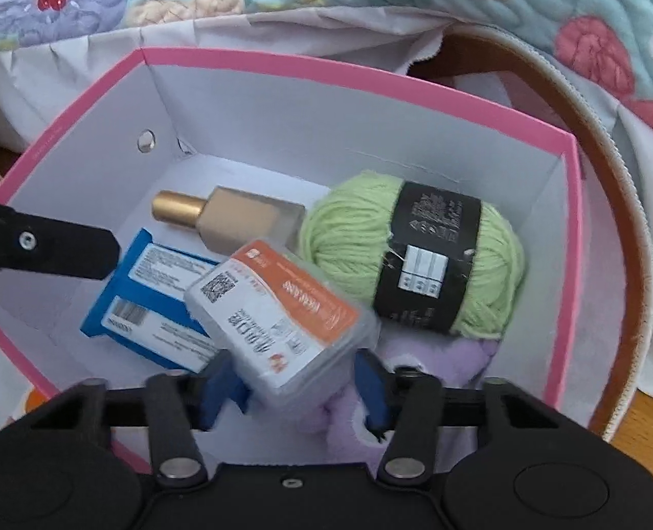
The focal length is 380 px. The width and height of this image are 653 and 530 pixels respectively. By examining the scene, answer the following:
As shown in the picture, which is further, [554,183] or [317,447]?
[317,447]

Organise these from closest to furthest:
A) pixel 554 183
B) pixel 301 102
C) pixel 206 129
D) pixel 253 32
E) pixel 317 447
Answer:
pixel 554 183, pixel 317 447, pixel 301 102, pixel 253 32, pixel 206 129

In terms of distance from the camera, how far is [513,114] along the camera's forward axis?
6.30 inches

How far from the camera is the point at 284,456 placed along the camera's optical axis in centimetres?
18.4

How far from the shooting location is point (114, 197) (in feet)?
0.835

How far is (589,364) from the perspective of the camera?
19.8cm

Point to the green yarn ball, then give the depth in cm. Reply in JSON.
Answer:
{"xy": [419, 250], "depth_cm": 17.0}

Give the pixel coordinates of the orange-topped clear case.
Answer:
(281, 322)

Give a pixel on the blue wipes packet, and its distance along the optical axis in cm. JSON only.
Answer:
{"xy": [143, 296], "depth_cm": 21.6}

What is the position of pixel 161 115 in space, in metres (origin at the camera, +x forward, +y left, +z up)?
(0.268, 0.129, 0.121)

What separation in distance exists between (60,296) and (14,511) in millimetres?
248

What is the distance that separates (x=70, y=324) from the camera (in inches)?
8.97

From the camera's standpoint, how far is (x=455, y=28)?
194 millimetres

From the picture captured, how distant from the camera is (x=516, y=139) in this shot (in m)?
0.169

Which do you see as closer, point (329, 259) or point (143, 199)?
point (329, 259)

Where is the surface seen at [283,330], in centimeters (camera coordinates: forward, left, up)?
(14.2, 1.6, -2.5)

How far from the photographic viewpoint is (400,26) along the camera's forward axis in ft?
0.669

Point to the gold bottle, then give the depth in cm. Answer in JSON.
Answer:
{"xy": [235, 220], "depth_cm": 22.9}

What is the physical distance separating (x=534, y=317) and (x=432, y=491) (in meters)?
0.121

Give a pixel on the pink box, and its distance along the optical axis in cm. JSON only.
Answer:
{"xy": [570, 245], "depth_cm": 13.1}

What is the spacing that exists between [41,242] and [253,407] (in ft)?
0.460

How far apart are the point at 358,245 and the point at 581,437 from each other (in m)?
0.133
